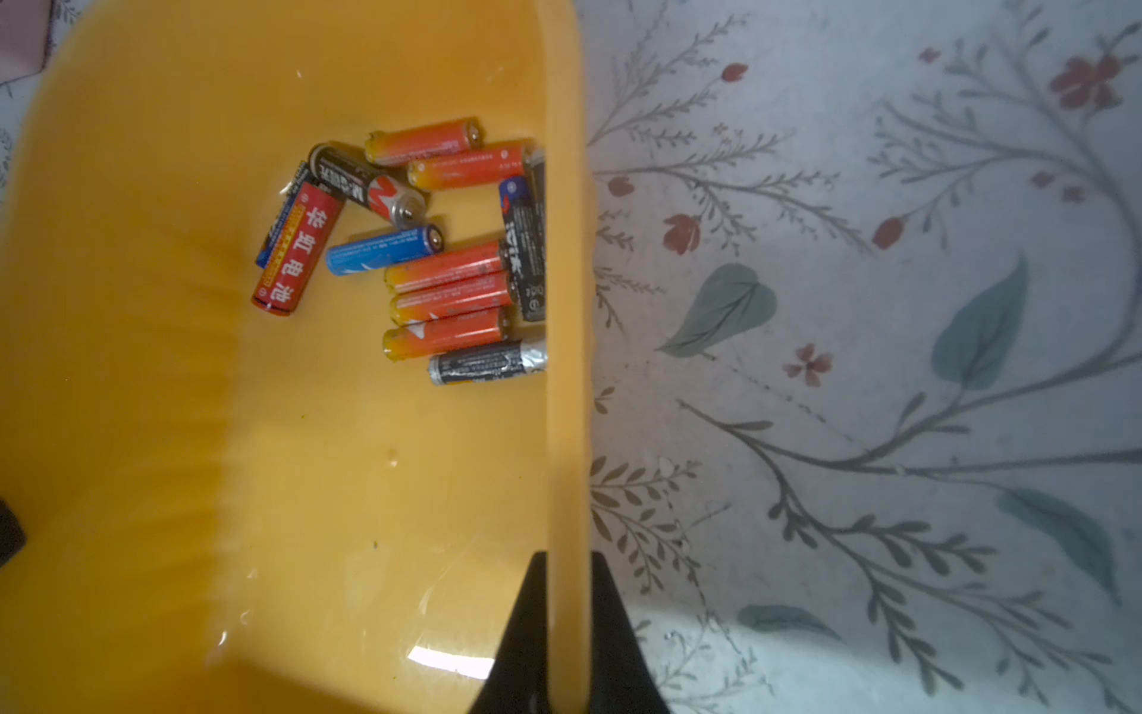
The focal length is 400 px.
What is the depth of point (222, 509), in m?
0.156
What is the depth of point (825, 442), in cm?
10.7
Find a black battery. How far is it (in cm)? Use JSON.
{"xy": [517, 204], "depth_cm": 12.9}
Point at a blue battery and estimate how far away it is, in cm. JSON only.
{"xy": [402, 246], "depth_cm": 14.1}
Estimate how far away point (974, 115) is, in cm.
10.2
